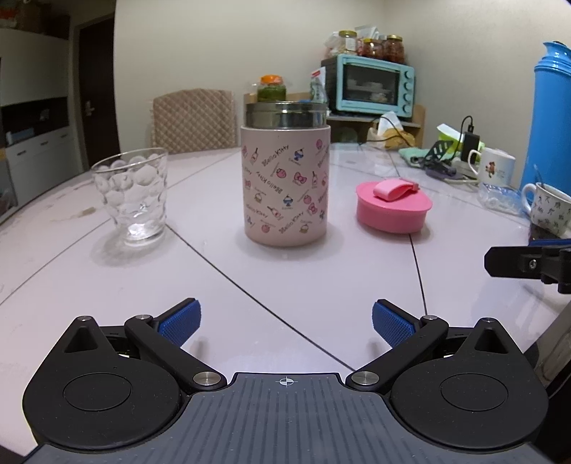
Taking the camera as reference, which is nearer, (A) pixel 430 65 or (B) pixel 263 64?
(A) pixel 430 65

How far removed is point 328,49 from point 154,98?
3.159 feet

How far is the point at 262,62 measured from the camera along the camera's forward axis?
4.006 ft

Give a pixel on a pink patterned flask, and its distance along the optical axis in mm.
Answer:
(285,185), 224 mm

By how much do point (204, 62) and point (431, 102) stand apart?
3.835 ft

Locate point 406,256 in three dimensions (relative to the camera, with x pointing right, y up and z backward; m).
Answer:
(0.115, -0.023, -0.238)

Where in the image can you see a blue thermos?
(551,117)

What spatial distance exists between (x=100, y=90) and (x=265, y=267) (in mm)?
3171

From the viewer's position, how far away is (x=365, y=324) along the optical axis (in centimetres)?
16.8

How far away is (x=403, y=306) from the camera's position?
0.18 meters

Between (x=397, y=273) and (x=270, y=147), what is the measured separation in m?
0.15

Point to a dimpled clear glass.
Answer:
(132, 196)

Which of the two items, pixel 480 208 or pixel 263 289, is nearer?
pixel 263 289

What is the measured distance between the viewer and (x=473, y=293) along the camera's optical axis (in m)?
0.19

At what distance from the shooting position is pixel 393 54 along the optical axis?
1075 millimetres

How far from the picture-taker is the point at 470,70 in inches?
30.70

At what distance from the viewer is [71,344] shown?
6.5 centimetres

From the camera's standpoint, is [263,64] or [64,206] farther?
[263,64]

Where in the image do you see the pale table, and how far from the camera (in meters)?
[249,286], 0.204 meters

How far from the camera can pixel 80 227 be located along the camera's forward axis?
0.29m

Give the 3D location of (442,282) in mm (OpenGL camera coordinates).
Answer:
(135, -43, -202)
